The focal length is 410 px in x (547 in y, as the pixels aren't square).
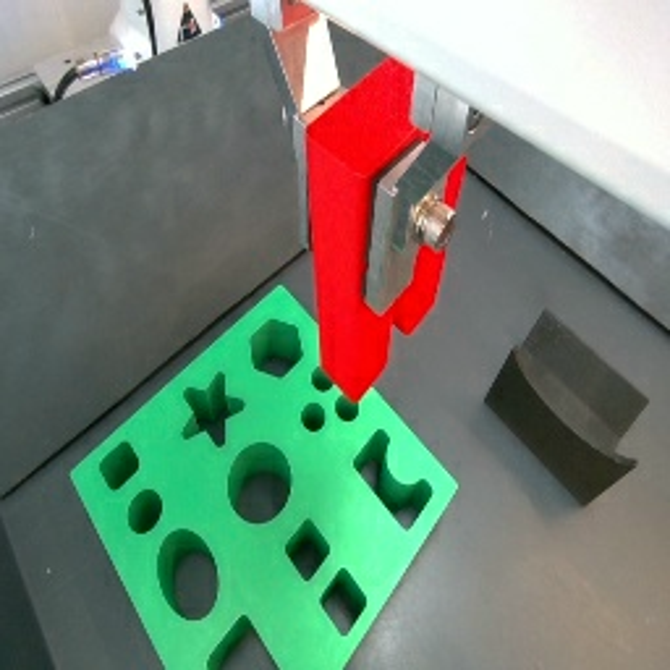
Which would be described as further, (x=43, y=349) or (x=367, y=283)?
(x=43, y=349)

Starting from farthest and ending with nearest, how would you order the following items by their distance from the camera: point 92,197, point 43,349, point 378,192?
point 92,197, point 43,349, point 378,192

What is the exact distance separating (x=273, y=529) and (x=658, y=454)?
39.3 centimetres

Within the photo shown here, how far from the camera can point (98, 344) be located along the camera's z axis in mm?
445

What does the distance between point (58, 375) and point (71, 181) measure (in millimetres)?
242

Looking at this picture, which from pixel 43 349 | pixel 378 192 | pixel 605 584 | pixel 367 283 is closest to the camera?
pixel 378 192

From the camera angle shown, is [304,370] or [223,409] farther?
[223,409]

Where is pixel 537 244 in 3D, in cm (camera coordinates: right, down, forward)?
(28.4, -9.4, 54.9)

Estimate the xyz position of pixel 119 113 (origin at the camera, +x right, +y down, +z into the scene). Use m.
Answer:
(-0.322, -0.260, 0.629)

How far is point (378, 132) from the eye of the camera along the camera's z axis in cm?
12.5

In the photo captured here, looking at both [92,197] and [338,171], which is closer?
[338,171]

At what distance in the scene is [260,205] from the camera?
1.797ft

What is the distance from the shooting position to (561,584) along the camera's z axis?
1.165ft

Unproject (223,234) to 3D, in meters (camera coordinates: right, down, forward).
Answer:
(-0.132, -0.100, 0.524)

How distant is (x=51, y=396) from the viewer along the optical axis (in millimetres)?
413

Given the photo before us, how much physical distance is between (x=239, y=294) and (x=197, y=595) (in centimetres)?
24.6

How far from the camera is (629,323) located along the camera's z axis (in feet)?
1.616

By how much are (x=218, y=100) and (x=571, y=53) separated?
25.84 inches

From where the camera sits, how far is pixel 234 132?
608mm

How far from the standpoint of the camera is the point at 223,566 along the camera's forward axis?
0.305 m

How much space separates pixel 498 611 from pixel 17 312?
0.544 m

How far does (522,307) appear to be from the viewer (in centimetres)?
49.7

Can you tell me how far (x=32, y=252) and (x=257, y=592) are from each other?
0.429 metres
